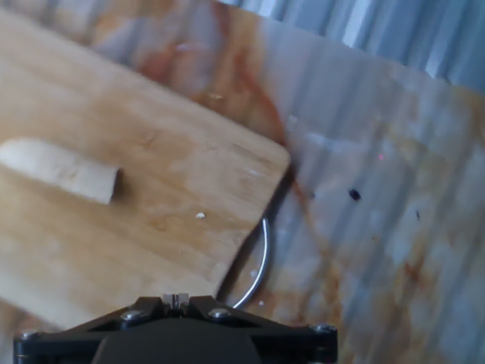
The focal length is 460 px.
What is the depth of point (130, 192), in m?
0.403
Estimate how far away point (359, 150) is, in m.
0.419
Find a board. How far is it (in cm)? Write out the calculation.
Location: (68, 254)
Edges: (9, 301), (123, 69)
Size in the image = sqrt((123 - 9)^2 + (301 - 69)^2) = 258 px
True size: about 22.9 cm
Distance from the camera = focal length * true size / size in the image = 460 * 22.9 / 258 = 40.8 cm
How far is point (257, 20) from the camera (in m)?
0.416
